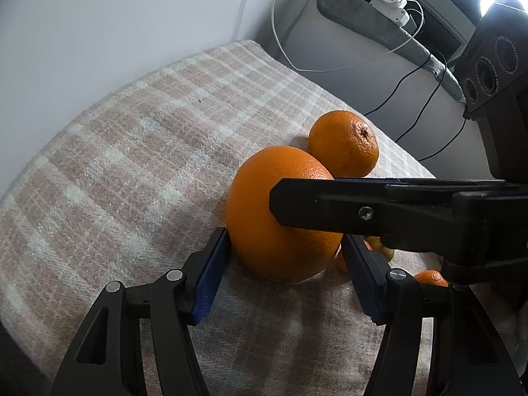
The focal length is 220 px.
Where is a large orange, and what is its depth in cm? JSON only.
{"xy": [342, 140], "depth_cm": 19.0}
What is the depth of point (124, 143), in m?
0.124
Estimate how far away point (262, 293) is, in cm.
11.3
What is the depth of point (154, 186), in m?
0.119
